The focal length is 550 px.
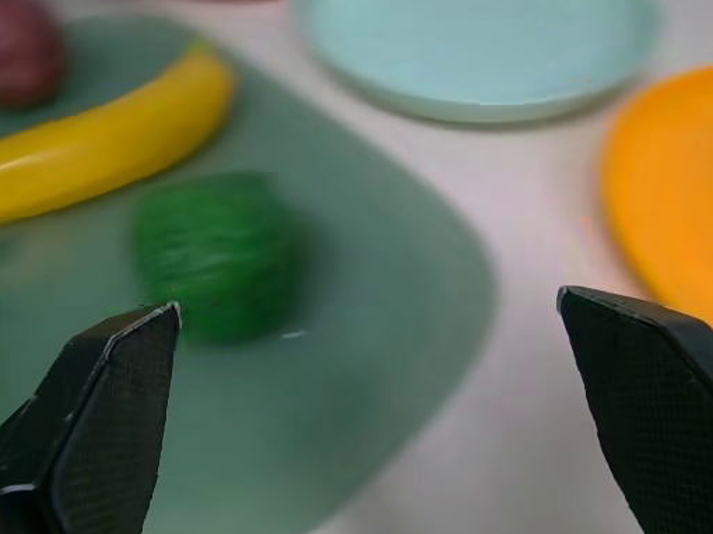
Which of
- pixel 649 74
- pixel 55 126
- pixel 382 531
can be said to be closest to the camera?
pixel 382 531

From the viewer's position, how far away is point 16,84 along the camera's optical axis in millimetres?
249

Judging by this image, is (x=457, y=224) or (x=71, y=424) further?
(x=457, y=224)

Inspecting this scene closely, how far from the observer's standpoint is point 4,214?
0.211m

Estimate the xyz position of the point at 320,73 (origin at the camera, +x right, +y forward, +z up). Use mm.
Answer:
(-20, 309, 108)

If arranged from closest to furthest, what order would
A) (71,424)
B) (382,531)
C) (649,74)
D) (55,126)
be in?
(71,424) → (382,531) → (55,126) → (649,74)

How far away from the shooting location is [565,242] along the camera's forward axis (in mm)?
234

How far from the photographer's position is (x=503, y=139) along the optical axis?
275mm

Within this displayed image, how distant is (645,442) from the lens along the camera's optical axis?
7.8 cm

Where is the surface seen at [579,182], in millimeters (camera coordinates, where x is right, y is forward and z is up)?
(100, 256, 38)

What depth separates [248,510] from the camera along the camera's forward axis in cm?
15.8

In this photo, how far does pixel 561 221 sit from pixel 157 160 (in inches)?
6.87

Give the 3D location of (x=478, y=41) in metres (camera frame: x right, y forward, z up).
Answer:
(0.070, 0.327, 0.130)

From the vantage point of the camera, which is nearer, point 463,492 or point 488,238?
point 463,492

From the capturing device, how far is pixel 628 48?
30.2 cm

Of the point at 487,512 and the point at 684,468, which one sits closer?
the point at 684,468

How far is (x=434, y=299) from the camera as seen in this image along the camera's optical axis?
8.26 inches

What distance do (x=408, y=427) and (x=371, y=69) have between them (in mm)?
206

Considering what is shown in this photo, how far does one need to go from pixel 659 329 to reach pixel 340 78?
0.251m

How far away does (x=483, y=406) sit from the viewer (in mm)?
183

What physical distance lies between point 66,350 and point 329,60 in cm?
26.4

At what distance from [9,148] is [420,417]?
188 mm

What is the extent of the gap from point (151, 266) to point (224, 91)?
0.415 feet
